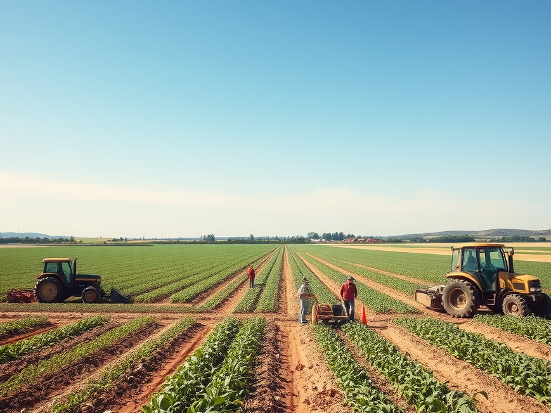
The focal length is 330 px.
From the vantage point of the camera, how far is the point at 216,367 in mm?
8266

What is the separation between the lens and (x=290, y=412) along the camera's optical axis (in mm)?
6842

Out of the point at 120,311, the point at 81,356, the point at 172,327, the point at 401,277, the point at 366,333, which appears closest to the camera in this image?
the point at 81,356

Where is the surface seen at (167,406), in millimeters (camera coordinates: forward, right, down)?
(5783, -1928, 3587)

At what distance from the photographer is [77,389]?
7.60 meters

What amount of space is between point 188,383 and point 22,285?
80.8ft

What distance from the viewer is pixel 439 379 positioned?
8274mm

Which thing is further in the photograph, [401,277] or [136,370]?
[401,277]

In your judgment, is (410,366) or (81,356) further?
(81,356)

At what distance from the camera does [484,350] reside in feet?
29.9

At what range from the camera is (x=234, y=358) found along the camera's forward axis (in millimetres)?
9038

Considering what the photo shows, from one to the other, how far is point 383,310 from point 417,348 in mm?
6112

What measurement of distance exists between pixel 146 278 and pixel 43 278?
12.4 metres

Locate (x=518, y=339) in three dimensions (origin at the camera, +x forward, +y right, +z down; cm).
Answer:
(1113, 827, 458)

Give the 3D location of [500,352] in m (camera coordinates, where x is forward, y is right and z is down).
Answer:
(9.04, 6.23, 4.08)

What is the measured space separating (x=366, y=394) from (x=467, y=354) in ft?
15.6

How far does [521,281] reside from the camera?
43.4ft

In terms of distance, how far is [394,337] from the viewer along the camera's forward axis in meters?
12.5

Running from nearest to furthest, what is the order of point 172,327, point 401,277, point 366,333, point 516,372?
1. point 516,372
2. point 366,333
3. point 172,327
4. point 401,277

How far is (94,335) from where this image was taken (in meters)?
12.2

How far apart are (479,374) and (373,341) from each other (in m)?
3.14

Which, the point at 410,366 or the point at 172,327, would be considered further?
the point at 172,327

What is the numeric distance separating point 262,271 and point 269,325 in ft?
73.8
